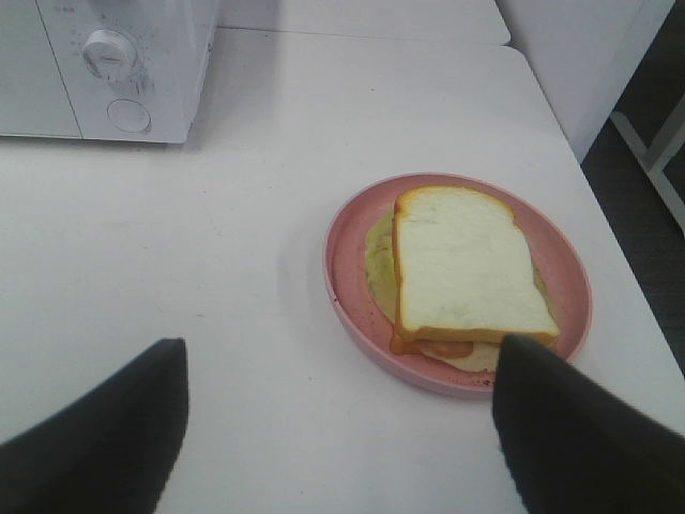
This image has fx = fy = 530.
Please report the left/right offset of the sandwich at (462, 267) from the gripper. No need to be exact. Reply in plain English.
Should be 4 inches right.

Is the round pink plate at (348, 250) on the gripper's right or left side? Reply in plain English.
Going by the photo, right.

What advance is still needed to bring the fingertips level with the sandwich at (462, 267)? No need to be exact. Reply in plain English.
10 inches more.

